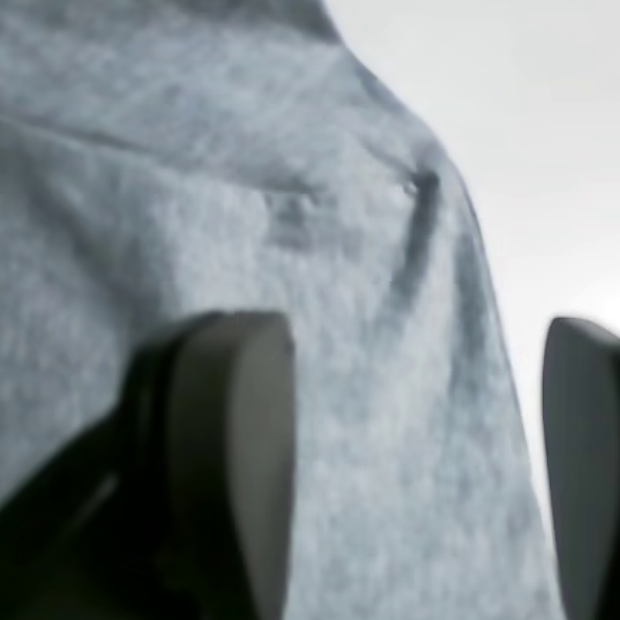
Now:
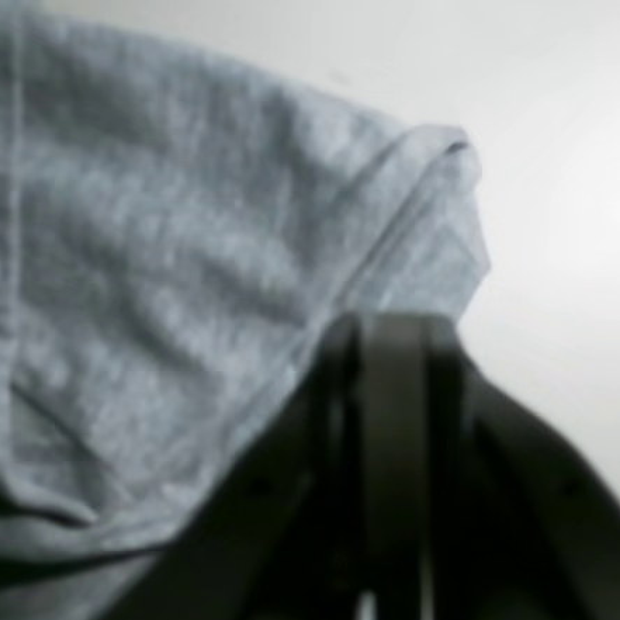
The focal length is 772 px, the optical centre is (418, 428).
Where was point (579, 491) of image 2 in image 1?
on the gripper
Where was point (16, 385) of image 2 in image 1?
out of view
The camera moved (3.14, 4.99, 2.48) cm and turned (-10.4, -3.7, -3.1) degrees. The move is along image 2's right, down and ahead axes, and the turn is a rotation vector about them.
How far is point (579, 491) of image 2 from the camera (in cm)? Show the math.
Match in image 1: it moves with the camera, so can't triangulate
Depth ≈ 8.5 cm
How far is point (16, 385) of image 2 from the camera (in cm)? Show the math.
Match in image 1: out of view, so can't triangulate
Depth ≈ 18.9 cm
